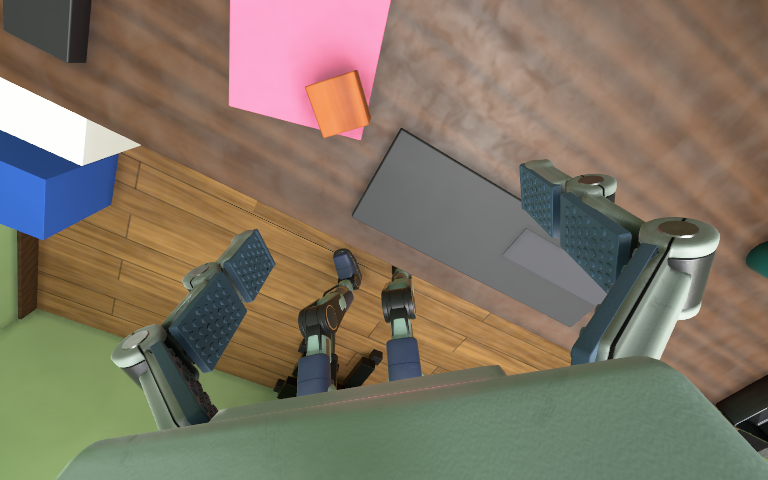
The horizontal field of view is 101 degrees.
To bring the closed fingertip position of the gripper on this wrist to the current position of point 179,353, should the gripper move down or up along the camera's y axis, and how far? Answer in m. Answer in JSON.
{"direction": "down", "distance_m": 0.052}

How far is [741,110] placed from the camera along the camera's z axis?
0.422 meters

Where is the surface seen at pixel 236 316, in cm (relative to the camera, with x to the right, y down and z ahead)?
(-6.5, 3.4, 14.2)

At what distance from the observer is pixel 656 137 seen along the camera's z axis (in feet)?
1.446

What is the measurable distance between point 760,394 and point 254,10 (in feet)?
3.776

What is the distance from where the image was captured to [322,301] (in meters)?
1.099

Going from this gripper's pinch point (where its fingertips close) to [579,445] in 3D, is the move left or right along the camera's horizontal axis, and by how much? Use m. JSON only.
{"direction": "right", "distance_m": 0.020}

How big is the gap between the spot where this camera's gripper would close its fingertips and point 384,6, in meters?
0.324

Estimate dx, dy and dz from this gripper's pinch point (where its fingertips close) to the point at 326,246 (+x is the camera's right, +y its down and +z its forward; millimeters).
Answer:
(-255, 40, 1234)

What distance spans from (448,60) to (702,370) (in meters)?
0.822

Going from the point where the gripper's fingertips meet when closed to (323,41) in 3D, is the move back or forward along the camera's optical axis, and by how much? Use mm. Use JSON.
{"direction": "forward", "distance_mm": 215}

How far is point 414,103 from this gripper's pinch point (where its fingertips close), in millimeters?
307

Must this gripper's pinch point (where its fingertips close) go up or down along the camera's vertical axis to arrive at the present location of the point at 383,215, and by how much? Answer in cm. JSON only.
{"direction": "up", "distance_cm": 2.6}

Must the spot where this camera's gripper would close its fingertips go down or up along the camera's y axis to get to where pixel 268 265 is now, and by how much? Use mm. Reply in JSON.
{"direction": "down", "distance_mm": 26}

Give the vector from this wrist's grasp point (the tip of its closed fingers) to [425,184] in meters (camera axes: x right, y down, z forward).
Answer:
(0.059, -0.069, 0.292)

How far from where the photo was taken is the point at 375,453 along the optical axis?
4.0cm

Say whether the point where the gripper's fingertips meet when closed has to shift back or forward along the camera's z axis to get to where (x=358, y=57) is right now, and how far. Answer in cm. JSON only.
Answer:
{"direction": "forward", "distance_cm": 22.3}

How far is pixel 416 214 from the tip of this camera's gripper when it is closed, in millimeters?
320

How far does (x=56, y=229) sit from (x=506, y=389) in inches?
60.82

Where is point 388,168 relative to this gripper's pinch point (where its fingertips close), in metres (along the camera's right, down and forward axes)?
(0.005, -0.089, 0.281)
